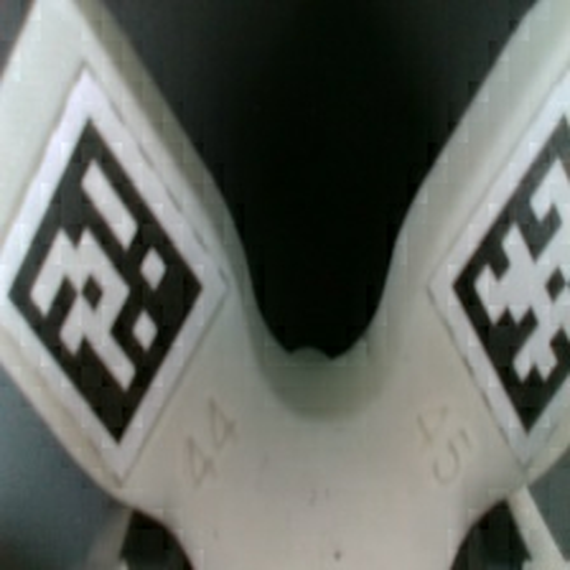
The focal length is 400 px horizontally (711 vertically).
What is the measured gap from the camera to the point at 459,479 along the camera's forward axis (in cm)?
6.6

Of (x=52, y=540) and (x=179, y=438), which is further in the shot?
(x=52, y=540)

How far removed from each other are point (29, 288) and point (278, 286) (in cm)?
5.5

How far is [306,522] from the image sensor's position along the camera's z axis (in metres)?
0.066

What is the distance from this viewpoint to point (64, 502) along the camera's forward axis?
4.30 inches

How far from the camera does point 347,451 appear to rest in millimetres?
65

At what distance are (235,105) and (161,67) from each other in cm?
1.7

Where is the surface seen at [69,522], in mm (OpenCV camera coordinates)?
(-60, 37, 110)

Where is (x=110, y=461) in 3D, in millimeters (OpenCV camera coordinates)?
(-28, 16, 62)

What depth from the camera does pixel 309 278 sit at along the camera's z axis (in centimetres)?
10.1

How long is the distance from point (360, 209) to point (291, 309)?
22 mm

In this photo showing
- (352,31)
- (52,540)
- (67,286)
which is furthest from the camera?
(52,540)

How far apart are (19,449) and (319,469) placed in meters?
0.087

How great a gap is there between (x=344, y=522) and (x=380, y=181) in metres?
0.048

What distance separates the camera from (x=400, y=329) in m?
0.063

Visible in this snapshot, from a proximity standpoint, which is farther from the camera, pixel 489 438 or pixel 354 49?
pixel 354 49

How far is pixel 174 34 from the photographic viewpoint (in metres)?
0.090

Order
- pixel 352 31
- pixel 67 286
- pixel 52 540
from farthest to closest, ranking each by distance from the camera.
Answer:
pixel 52 540, pixel 352 31, pixel 67 286

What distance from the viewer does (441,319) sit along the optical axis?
62mm

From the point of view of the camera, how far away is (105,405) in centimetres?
6.1

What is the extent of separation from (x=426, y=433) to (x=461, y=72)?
0.052 m

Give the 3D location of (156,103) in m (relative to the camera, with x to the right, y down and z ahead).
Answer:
(-0.020, -0.015, 0.060)

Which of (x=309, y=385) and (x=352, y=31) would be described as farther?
(x=352, y=31)
